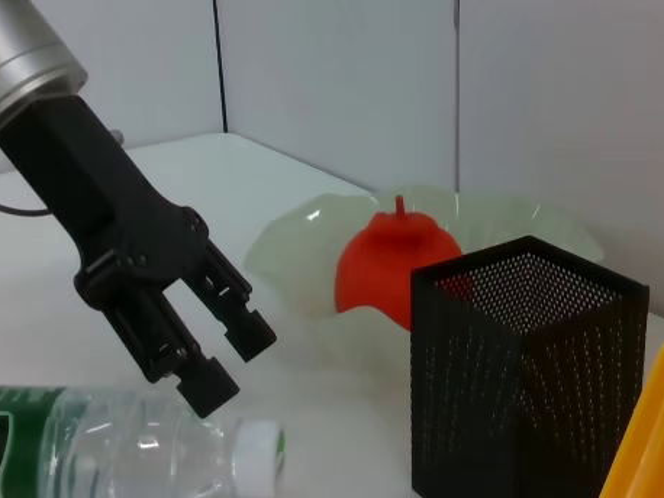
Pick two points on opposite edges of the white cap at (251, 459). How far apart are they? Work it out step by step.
Physical span ≈ 2.2 cm
Edge pixels: (232, 459), (284, 459)
Span in the image = 284 - 232 = 52 px
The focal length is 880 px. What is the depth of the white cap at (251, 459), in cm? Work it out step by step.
Distance = focal length * physical span / span in the image = 880 * 2.2 / 52 = 37.2 cm
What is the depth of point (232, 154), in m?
0.957
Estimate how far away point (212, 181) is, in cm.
86.4
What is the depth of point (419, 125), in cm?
74.5
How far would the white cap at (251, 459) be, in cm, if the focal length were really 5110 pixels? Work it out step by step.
Distance = focal length * physical span / span in the image = 5110 * 2.2 / 52 = 216.2 cm
